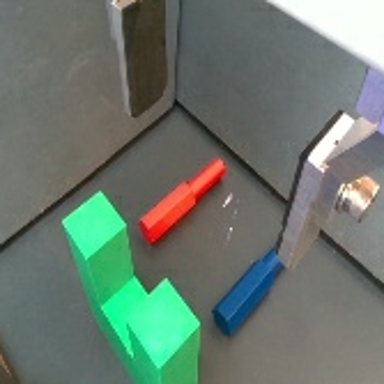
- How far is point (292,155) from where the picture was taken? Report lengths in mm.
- 366 mm.
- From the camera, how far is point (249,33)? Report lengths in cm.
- 38.0 cm.
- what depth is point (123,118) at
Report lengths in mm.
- 407 mm.
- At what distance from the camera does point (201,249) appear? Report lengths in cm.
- 34.0 cm.
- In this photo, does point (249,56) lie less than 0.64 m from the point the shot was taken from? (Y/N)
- Y.
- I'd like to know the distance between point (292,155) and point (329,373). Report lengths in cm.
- 16.2 cm.
